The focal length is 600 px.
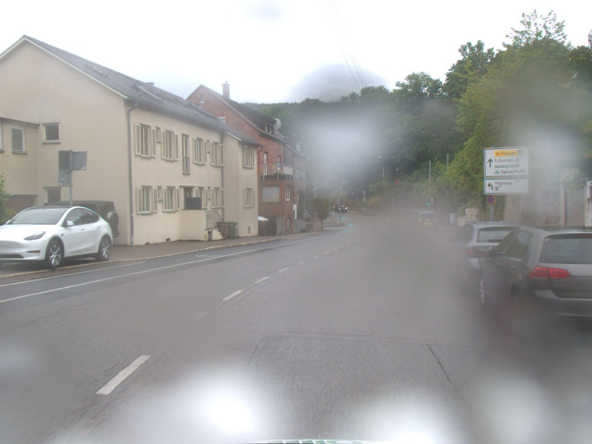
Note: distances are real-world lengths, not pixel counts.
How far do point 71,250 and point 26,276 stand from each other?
2.48 meters

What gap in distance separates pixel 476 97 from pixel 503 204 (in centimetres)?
639

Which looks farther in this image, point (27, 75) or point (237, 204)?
point (237, 204)

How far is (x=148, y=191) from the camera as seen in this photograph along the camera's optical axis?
97.0 feet

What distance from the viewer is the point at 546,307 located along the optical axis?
758 centimetres

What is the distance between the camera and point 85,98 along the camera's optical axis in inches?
1077

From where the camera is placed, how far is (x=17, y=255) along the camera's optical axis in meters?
14.5

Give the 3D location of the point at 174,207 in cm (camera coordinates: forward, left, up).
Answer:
(3264, 667, 79)

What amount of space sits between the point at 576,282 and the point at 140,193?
77.1 ft

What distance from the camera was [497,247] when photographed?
32.8 feet

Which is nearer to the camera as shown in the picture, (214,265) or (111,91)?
(214,265)

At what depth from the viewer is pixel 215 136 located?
39.2m

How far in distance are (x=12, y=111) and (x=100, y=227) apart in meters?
13.7

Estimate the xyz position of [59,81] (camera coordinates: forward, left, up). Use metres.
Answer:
(27.54, 11.02, 6.21)

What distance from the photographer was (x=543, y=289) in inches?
280

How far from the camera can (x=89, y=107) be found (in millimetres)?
27345

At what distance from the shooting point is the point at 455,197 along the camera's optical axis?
254 feet

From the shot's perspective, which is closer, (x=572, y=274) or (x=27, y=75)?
(x=572, y=274)

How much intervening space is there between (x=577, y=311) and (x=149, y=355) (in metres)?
5.16

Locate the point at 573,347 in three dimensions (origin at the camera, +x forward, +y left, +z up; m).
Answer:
(7.36, -3.38, -1.45)

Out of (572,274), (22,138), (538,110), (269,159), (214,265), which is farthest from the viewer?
(269,159)

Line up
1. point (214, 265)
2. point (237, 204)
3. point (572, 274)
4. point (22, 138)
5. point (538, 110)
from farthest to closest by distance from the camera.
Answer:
1. point (237, 204)
2. point (538, 110)
3. point (22, 138)
4. point (214, 265)
5. point (572, 274)

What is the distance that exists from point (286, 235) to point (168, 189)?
44.5ft
